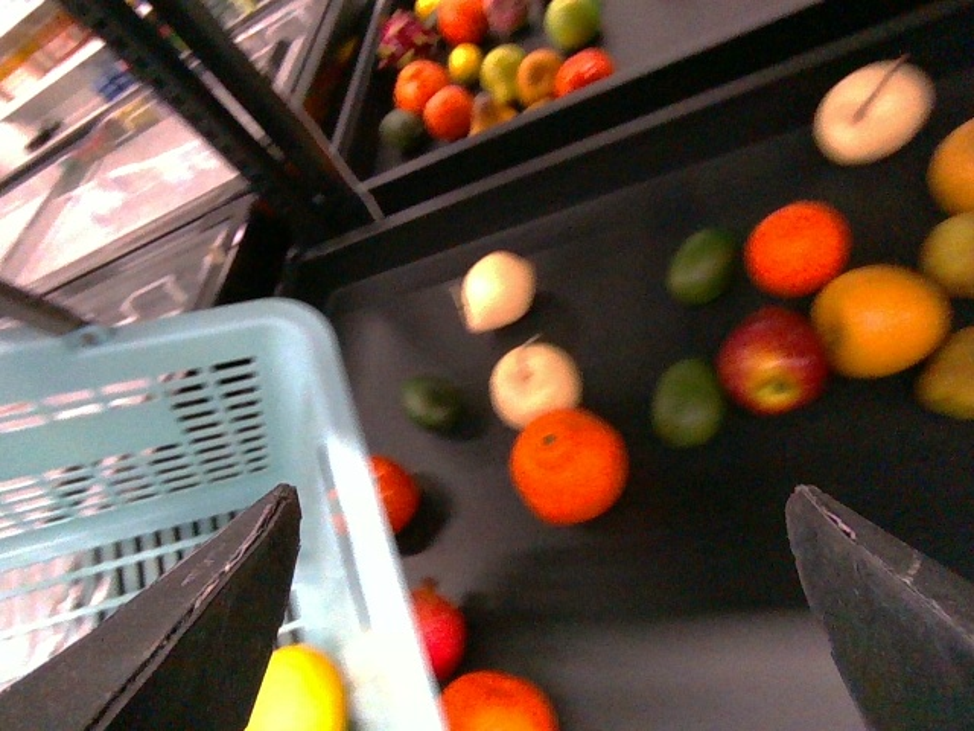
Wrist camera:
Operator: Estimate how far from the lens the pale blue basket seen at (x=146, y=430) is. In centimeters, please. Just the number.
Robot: 36.9
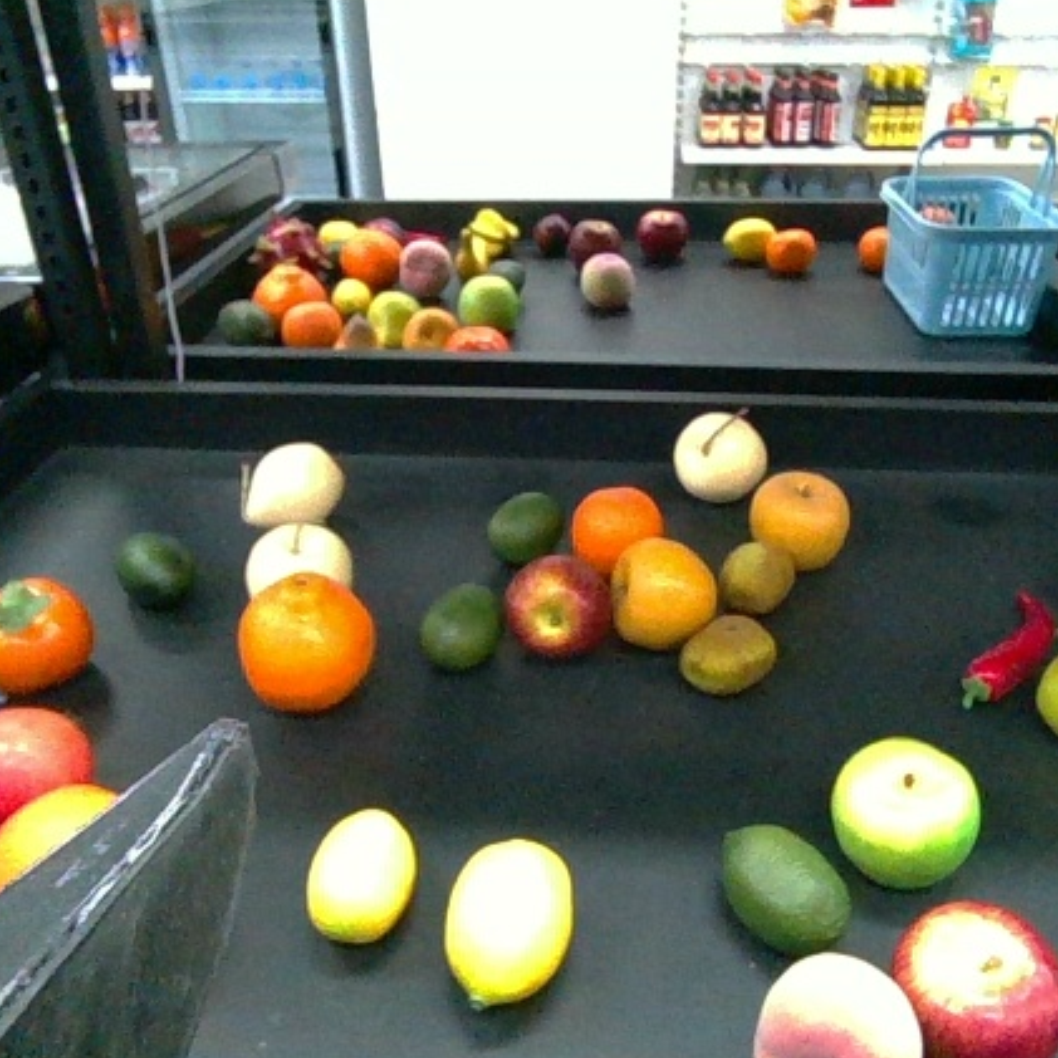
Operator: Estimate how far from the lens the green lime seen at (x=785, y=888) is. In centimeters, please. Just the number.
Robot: 53.6
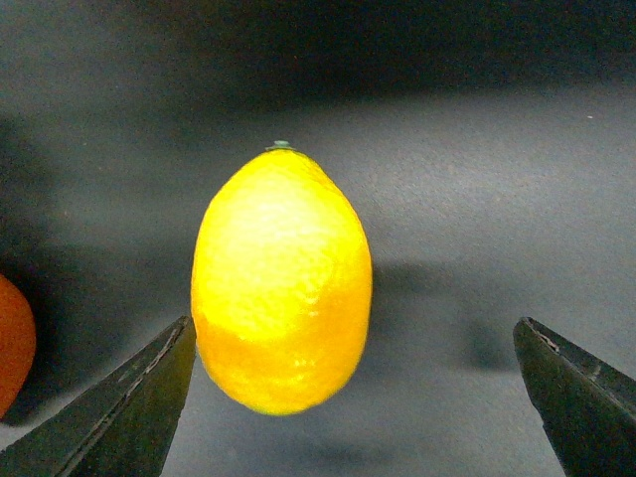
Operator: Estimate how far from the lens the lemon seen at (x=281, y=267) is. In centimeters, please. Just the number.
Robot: 10.1
